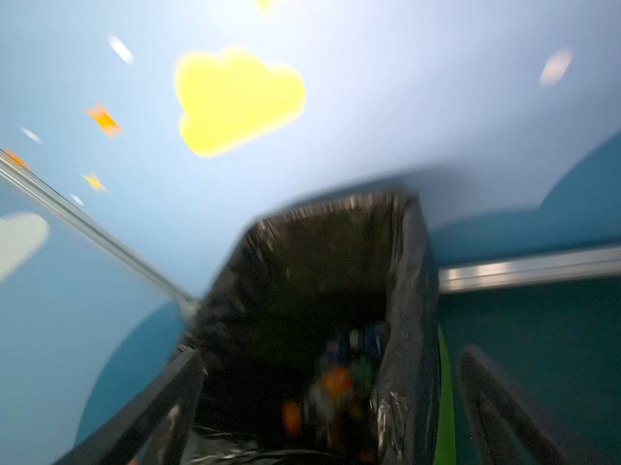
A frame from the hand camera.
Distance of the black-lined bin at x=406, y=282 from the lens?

Around 241 millimeters.

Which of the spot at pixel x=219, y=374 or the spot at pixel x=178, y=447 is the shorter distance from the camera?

The spot at pixel x=178, y=447.

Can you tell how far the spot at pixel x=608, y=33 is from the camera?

Around 252 millimeters.

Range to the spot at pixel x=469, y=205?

Around 454 millimeters.

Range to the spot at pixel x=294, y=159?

Around 459 millimeters.

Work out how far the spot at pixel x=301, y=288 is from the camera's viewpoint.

Around 511 millimeters.

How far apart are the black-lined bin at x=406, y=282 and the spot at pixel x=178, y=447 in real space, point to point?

Around 202 millimeters.

